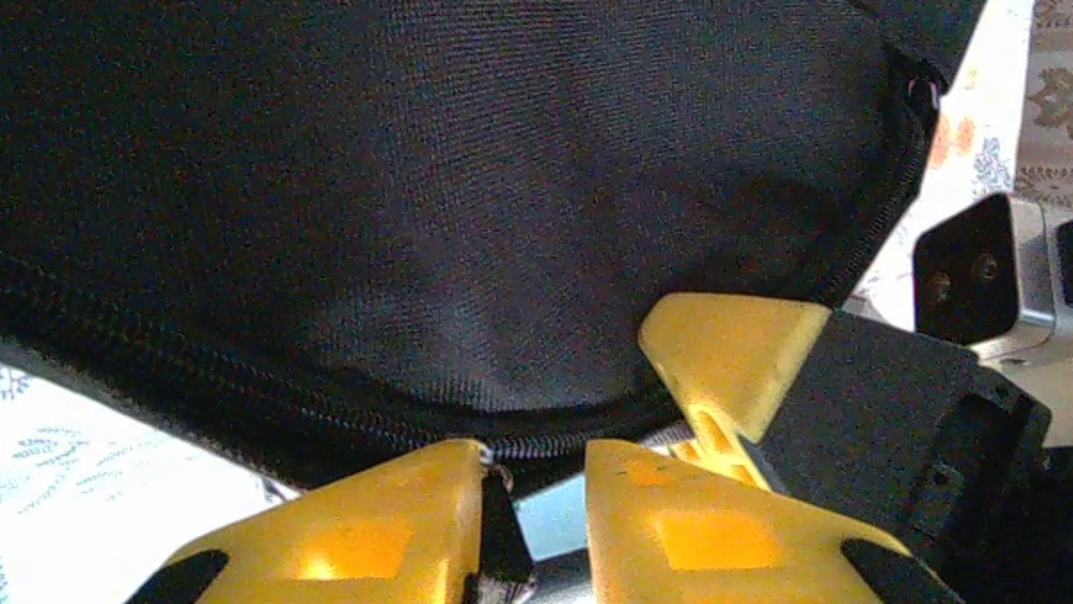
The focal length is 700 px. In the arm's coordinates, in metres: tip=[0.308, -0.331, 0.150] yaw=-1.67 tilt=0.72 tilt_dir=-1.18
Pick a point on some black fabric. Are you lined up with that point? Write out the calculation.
Black fabric: at (375, 89)
Where the gripper would land if it went straight down: (247, 291)
Gap right in the picture ≈ 0.012 m
Gap up in the picture ≈ 0.053 m
Picture right, in the arm's axes = (cos(yaw), sin(yaw)) = (cos(-1.67), sin(-1.67)) = (-0.099, -0.995)
Picture up, in the arm's axes = (-sin(yaw), cos(yaw)) = (0.995, -0.099)
Move = gap right × picture right + gap up × picture up = 0.012 × (-0.099, -0.995) + 0.053 × (0.995, -0.099) = (0.052, -0.017) m
New position = tip + move = (0.308, -0.331) + (0.052, -0.017) = (0.360, -0.348) m
Distance to move = √(0.052² + (-0.017)²) = 0.055 m
Lined up (within 0.02 m)? 0.055 ≥ 0.02, so no
